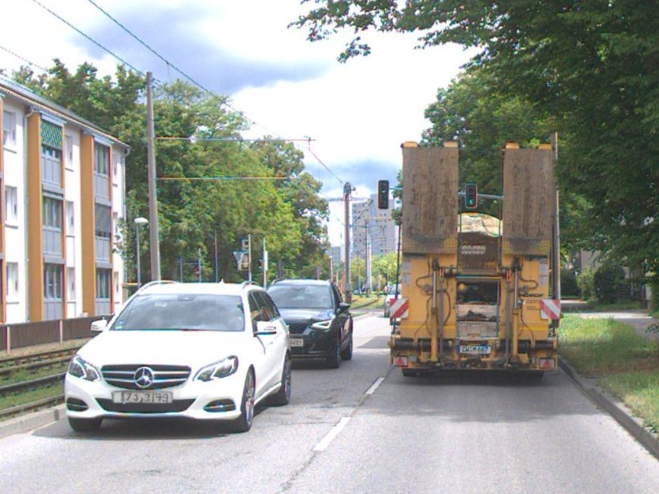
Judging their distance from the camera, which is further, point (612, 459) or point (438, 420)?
point (438, 420)

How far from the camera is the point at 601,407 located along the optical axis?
51.5 ft

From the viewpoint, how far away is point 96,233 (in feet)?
184

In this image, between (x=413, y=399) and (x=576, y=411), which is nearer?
(x=576, y=411)

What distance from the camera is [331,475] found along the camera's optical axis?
33.7 ft

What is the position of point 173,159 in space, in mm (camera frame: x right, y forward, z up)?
(-8017, 67200, 4333)

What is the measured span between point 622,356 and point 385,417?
8.25 metres

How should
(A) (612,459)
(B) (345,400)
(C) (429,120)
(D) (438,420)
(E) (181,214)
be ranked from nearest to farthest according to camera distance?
(A) (612,459), (D) (438,420), (B) (345,400), (E) (181,214), (C) (429,120)

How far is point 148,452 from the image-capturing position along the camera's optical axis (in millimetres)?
11849

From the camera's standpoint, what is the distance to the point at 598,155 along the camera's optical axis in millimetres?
21067

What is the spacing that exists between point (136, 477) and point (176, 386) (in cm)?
261

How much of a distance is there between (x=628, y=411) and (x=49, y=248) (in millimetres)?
39243

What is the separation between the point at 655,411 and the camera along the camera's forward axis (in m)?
12.9

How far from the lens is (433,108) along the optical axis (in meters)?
70.4

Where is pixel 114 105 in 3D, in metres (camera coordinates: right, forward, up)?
(-10.67, 65.22, 6.72)

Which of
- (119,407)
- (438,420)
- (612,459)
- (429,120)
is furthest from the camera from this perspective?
(429,120)

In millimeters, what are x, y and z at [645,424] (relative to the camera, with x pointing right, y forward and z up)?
(3147, 12390, -1692)

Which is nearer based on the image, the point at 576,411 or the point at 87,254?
the point at 576,411

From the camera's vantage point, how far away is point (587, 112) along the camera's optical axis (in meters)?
21.5

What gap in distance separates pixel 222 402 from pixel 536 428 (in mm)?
3370

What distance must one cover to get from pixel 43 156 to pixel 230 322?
36.1 metres

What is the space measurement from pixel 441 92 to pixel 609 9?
51.3 metres

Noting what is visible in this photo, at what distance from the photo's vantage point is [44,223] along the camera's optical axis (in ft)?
162
